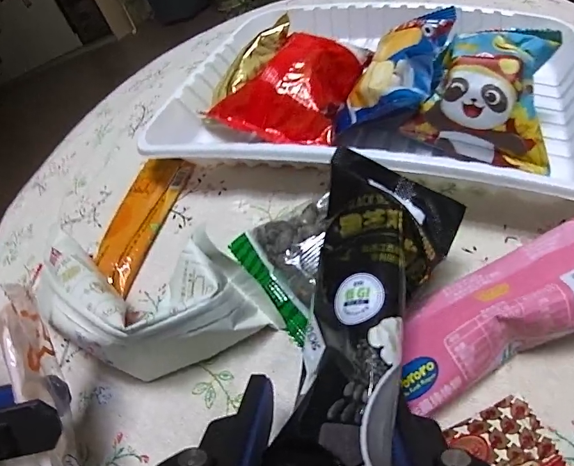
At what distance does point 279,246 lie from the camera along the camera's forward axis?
145mm

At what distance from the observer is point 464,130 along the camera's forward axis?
156 mm

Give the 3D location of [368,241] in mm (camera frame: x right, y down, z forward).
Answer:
(23, 2, 110)

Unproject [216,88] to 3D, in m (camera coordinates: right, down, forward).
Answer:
(-0.050, -0.101, 0.257)

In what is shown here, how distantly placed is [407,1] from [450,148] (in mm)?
280

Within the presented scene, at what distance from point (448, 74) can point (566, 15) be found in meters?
0.260

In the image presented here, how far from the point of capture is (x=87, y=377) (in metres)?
0.160

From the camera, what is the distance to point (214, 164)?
226mm

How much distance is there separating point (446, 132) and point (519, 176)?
0.150ft

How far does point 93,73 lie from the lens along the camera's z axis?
209.6 centimetres

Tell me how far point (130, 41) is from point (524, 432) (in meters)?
2.752

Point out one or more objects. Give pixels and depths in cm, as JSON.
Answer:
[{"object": "green-striped seed packet", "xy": [274, 259], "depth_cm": 14.2}, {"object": "pink packet", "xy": [531, 304], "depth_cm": 10.1}, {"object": "black snack packet", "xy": [372, 252], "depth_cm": 10.7}, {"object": "orange packet", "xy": [141, 226], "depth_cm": 21.0}, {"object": "star-patterned wrapper", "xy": [505, 438], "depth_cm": 9.1}, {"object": "panda packet", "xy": [486, 105], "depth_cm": 14.5}]

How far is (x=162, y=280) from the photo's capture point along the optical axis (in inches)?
7.19

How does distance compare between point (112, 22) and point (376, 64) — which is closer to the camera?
point (376, 64)

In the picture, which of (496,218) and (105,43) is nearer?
(496,218)

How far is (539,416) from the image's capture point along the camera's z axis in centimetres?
9.6

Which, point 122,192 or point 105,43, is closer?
point 122,192

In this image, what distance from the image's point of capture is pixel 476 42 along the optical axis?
15.0cm
